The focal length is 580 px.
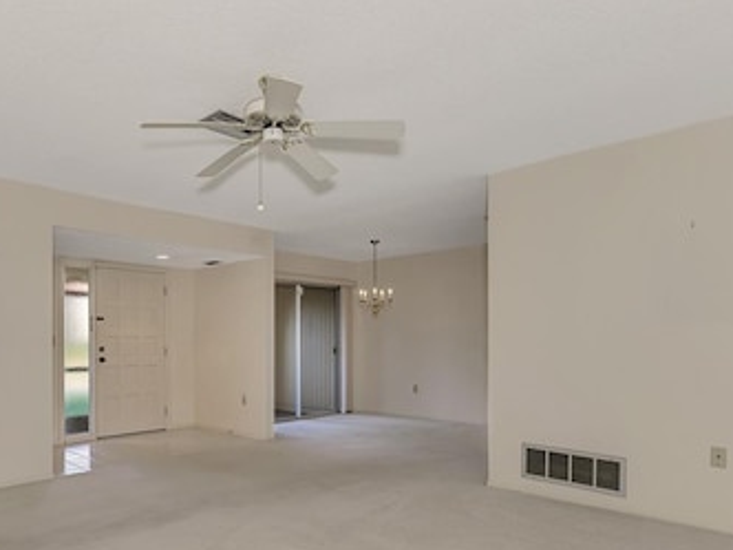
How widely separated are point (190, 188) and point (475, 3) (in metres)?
2.95

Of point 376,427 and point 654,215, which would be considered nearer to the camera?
point 654,215

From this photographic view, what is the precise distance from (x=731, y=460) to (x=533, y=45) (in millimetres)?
2707

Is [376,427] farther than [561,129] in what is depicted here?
Yes

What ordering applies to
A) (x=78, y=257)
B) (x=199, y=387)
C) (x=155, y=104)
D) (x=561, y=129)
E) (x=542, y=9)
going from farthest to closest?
1. (x=199, y=387)
2. (x=78, y=257)
3. (x=561, y=129)
4. (x=155, y=104)
5. (x=542, y=9)

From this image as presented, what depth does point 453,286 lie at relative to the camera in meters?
8.61

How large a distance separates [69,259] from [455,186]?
13.7 ft

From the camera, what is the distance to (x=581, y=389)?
426 centimetres

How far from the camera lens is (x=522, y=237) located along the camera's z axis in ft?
15.1

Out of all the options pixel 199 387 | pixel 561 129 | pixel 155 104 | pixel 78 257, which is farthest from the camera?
pixel 199 387

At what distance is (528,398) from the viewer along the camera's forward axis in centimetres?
448

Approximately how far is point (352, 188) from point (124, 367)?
373 centimetres

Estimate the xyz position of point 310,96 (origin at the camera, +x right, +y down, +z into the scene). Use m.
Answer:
(-0.31, -0.89, 3.03)

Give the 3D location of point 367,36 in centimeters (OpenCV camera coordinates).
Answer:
(-2, -96, 253)

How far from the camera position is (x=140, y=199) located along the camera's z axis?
4982 mm

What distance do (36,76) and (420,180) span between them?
115 inches

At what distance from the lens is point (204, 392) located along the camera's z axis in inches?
285

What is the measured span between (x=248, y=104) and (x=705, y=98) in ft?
7.98

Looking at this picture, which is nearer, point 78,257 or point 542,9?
point 542,9

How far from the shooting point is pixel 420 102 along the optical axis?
3.26m

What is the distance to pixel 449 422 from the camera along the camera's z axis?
8.16 metres

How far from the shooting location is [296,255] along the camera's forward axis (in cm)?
851

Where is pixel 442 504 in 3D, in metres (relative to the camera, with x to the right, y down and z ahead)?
(0.50, 1.60, 4.01)
